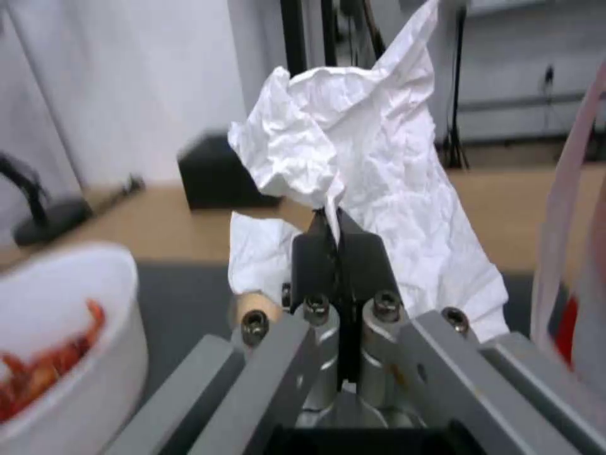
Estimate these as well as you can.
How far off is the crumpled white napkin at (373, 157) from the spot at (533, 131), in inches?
126
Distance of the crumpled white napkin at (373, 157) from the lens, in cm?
17
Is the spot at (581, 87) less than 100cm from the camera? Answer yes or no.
no
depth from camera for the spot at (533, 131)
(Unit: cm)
263
